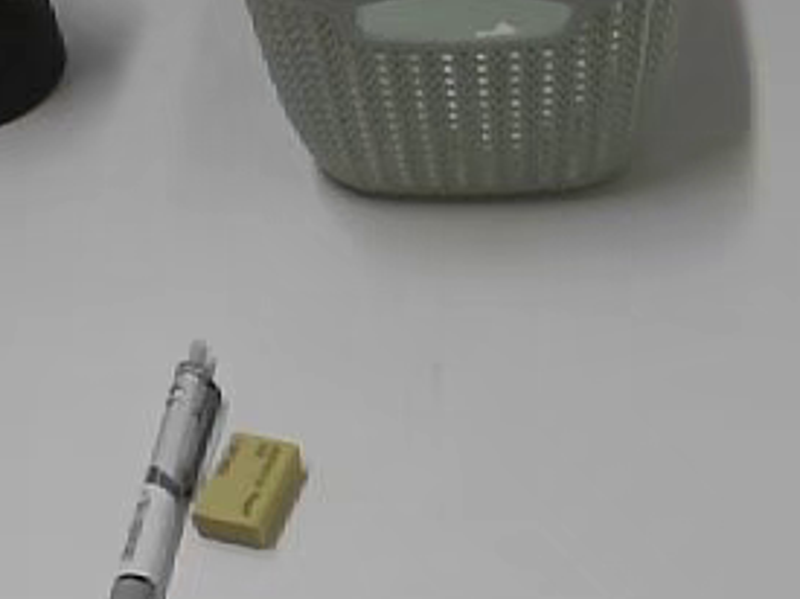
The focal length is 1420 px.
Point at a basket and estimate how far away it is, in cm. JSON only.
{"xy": [490, 47], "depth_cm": 43.5}
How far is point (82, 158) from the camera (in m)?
0.515
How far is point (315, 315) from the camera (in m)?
0.464
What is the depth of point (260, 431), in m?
0.435
